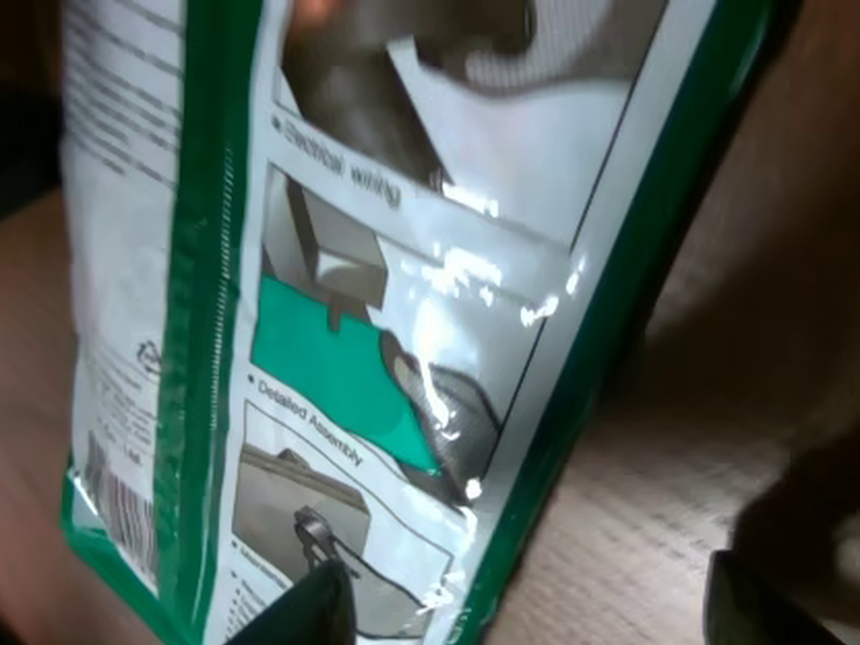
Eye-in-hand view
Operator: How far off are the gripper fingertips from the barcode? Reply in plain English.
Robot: The barcode is located 13.2cm from the end effector's fingertips.
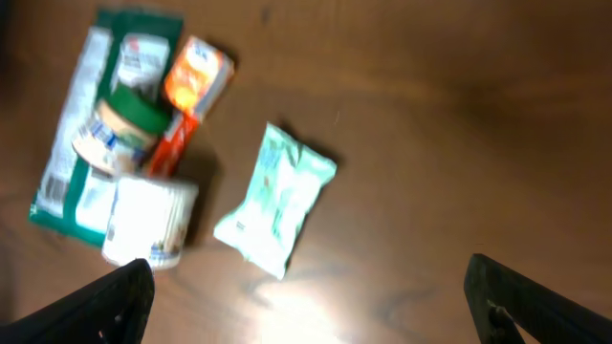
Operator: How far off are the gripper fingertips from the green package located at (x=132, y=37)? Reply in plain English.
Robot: The green package located at (x=132, y=37) is located 41.4cm from the end effector's fingertips.
